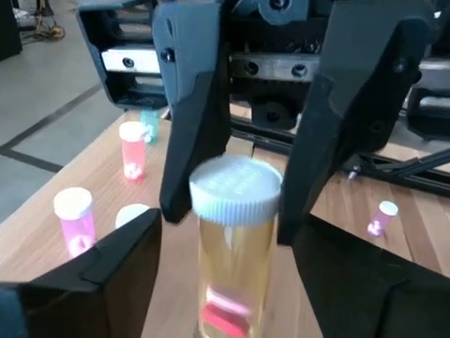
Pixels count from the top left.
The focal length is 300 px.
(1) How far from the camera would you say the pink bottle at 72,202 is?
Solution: 8.8 in.
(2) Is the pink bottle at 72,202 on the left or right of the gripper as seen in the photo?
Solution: Left.
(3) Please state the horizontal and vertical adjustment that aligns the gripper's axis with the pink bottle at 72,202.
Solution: Left 4.3 in, down 1.7 in.
